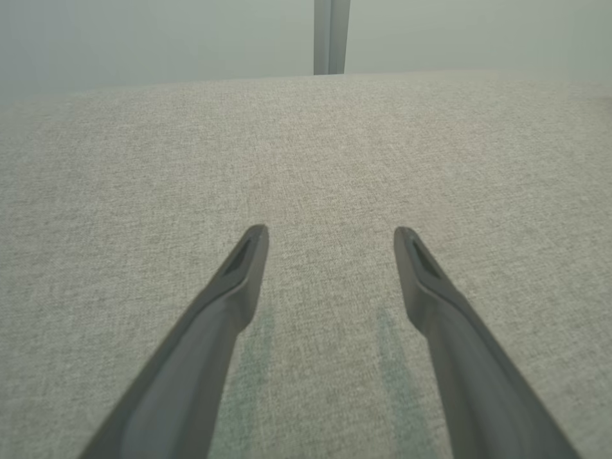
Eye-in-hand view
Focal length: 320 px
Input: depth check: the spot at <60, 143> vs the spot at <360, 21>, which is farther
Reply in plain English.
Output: The spot at <360, 21>, it's more distant.
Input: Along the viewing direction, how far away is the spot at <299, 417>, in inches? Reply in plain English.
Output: The spot at <299, 417> sits about 4.1 inches away.
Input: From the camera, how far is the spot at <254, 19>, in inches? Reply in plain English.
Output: I'd estimate 21.6 inches.
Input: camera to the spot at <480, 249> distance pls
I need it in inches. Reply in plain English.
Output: I'd estimate 5.9 inches.
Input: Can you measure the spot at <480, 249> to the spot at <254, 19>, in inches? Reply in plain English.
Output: Straight line: 23.0 inches.
